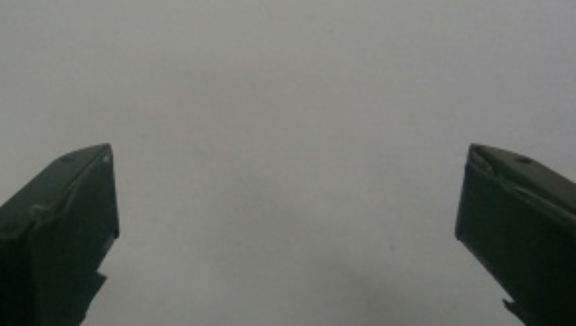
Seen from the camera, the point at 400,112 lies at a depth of 165 millimeters.
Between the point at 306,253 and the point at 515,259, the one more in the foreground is the point at 515,259.
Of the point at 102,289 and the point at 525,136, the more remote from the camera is the point at 525,136.
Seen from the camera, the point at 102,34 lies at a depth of 175 millimeters.
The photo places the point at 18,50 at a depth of 168 millimeters.
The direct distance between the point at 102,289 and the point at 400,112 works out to 119 millimeters.
